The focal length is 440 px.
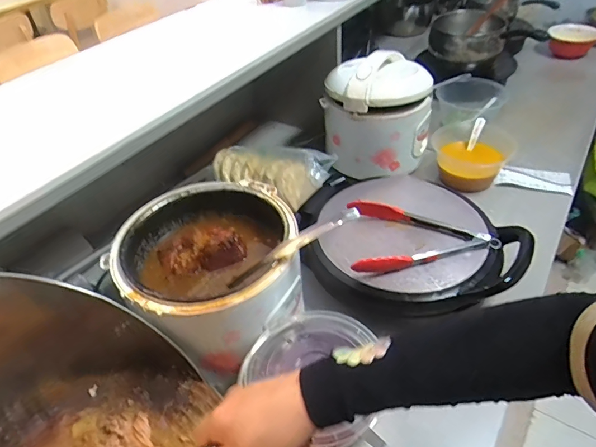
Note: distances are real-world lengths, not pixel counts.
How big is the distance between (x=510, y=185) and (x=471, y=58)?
0.39 metres

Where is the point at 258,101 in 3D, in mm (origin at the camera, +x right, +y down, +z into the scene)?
(-111, -343, 1228)

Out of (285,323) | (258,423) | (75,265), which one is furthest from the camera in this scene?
(75,265)

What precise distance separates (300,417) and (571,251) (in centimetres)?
182.7

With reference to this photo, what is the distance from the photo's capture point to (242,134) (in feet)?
3.80

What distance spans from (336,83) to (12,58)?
180.8 centimetres

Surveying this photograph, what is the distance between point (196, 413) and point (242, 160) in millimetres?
531

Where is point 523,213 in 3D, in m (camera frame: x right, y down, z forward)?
(0.513, -0.022, 0.992)

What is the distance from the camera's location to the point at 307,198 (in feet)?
2.74

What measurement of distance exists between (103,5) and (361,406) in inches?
107.44

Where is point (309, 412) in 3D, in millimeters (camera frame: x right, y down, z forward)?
(9, 143, 328)

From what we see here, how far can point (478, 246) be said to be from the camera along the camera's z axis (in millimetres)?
690

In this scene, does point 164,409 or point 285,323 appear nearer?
point 164,409

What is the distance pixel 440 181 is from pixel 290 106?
457mm

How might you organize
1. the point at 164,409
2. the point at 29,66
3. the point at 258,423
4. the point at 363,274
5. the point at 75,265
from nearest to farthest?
the point at 258,423 → the point at 164,409 → the point at 363,274 → the point at 75,265 → the point at 29,66

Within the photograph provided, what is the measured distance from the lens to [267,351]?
57.3 centimetres

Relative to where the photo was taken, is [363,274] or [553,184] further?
[553,184]

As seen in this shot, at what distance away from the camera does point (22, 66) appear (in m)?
1.98

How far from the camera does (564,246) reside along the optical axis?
5.788 feet

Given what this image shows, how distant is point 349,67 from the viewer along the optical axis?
0.87 m

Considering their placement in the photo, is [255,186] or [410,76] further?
[410,76]

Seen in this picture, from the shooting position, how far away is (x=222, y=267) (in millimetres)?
637

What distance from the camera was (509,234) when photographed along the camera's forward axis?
71.3 cm
